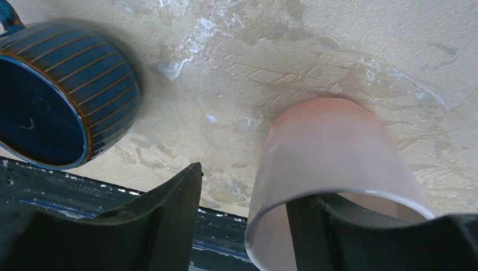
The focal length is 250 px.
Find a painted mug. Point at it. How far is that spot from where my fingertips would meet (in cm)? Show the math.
Where the fingertips would meet: at (240, 182), depth ~ 14.8 cm
Painted mug: at (70, 90), depth ~ 12.1 cm
Ahead = object depth - fingertip depth = 12.1 - 14.8 = -2.7 cm
Right of the fingertips ~ -8.5 cm
Down from the fingertips ~ -5.0 cm
Total distance = sqrt(ahead**2 + right**2 + down**2) = sqrt((-2.7)**2 + (-8.5)**2 + (-5.0)**2) = 10.2 cm
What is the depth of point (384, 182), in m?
0.096
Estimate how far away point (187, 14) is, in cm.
14.7
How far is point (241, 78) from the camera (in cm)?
16.5
